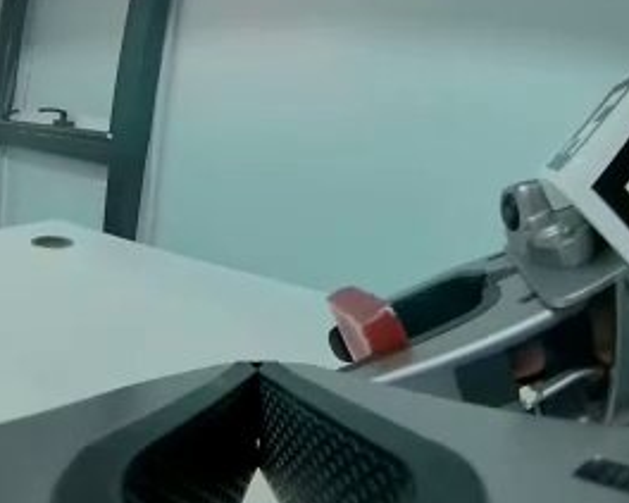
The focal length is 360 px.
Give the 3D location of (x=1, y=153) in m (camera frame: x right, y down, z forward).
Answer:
(-1.461, -0.418, 1.269)

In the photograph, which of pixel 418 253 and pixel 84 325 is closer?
pixel 84 325

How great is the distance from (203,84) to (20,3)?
114.1cm

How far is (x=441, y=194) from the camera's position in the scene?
2.798 ft

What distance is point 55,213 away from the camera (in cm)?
121.9

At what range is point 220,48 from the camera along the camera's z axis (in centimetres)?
91.9

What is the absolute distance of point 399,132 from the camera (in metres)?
0.848

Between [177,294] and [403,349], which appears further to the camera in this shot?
[177,294]

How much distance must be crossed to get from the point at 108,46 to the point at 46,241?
94.7 centimetres

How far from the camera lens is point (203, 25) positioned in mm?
915

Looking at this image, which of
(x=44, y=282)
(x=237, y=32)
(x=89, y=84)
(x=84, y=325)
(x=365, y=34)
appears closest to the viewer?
(x=84, y=325)

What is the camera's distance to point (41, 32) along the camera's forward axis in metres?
1.091

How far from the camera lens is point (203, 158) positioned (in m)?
1.004

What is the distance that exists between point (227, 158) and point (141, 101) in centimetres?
32.8

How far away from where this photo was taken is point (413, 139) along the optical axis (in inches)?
33.15

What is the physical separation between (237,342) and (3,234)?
440mm

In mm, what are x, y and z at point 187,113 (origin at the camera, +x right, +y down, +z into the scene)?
(-382, -416, 987)

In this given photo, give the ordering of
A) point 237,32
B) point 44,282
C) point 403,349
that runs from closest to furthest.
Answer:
point 403,349 < point 44,282 < point 237,32

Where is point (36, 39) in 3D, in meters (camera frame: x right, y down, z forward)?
(-1.190, -0.895, 1.106)

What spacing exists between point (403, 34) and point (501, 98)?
28.3 cm

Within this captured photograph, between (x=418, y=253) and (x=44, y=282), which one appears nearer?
(x=44, y=282)

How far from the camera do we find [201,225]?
3.447ft
